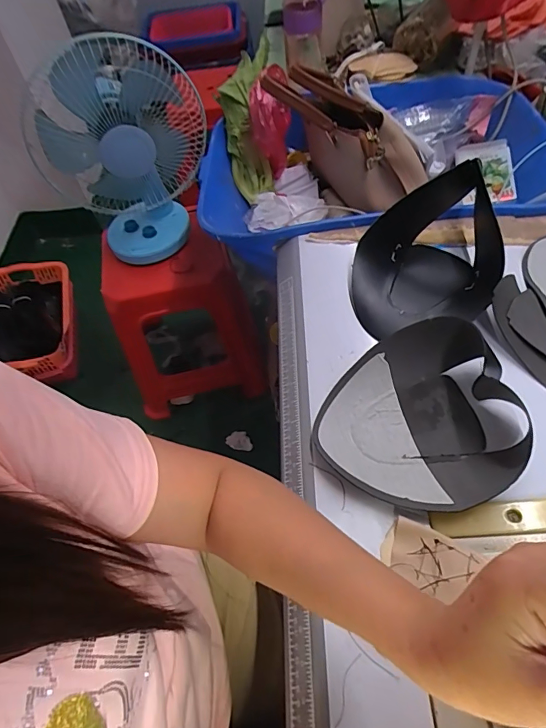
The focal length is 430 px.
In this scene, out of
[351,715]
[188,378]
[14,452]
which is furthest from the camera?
[188,378]

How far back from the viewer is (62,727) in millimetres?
235

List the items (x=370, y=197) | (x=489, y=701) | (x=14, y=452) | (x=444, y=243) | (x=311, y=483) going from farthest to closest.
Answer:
1. (x=370, y=197)
2. (x=444, y=243)
3. (x=311, y=483)
4. (x=14, y=452)
5. (x=489, y=701)

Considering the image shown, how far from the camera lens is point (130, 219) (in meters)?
1.06

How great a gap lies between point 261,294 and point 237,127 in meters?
0.80

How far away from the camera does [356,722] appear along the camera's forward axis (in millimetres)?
342

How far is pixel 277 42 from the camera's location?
3.587 feet

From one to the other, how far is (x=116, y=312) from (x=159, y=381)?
0.27 metres

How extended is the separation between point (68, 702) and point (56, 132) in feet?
2.67

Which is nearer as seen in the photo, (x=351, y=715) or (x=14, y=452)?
(x=14, y=452)

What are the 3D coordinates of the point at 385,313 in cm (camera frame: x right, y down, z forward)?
(14.3, -6.4, 55.1)

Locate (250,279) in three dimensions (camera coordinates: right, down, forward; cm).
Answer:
(-8.4, -31.2, 160.2)

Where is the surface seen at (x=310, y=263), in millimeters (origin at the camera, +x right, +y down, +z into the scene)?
(54, -142, 618)

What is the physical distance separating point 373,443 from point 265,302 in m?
1.23

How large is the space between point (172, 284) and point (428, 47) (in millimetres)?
740

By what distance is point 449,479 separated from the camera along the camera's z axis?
42.4 cm

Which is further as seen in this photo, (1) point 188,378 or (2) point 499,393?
(1) point 188,378

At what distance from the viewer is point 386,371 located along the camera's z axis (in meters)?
0.49

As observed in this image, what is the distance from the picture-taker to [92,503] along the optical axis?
276 mm

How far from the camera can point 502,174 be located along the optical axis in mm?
810

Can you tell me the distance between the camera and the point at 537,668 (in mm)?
175

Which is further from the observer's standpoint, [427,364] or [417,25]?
[417,25]

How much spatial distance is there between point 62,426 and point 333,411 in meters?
0.29
